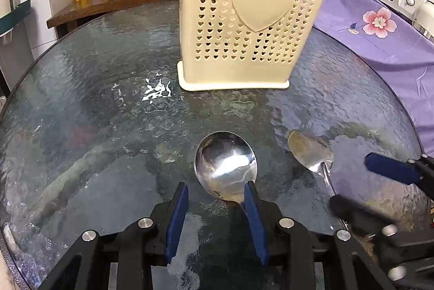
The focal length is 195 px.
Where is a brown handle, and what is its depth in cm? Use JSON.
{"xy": [225, 164], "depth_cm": 13.4}
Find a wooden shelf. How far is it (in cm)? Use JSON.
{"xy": [106, 5], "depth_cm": 49.1}
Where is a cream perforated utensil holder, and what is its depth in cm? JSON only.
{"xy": [243, 18], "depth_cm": 14.5}
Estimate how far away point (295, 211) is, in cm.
13.3
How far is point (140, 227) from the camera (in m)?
0.072
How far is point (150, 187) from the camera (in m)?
0.133
